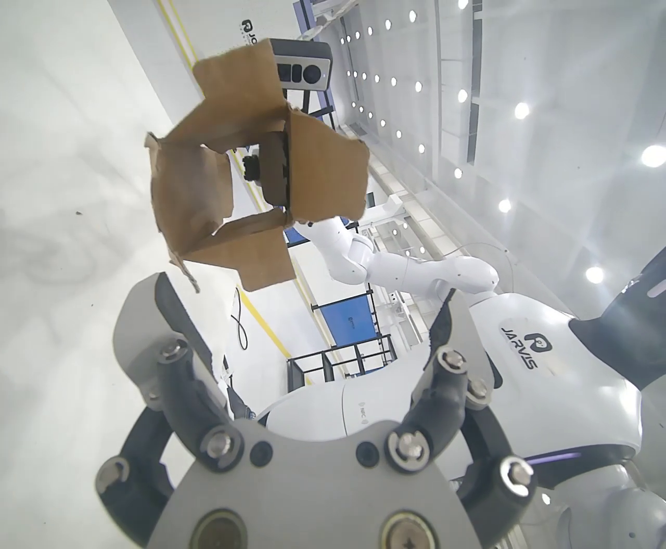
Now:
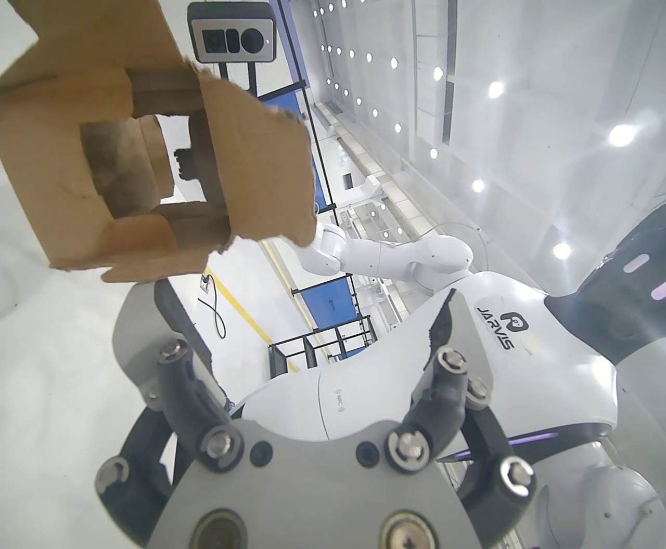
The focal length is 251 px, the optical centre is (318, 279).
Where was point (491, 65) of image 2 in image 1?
[517, 87]
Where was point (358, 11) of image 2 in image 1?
[383, 38]
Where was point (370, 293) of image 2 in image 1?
[390, 313]
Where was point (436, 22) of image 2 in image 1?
[460, 46]
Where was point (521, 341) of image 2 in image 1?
[544, 362]
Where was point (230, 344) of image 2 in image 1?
[251, 356]
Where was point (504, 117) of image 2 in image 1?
[531, 137]
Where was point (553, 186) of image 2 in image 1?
[584, 207]
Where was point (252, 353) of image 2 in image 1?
[271, 366]
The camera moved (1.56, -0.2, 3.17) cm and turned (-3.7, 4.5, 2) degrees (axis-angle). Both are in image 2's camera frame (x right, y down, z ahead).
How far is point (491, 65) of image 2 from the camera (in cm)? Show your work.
Same point in image 1: (517, 87)
Lens distortion: too large to triangulate
Depth ~ 300.6 cm
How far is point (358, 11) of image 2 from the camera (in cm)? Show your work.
Same point in image 1: (383, 38)
Lens distortion: too large to triangulate
Depth ~ 461.8 cm
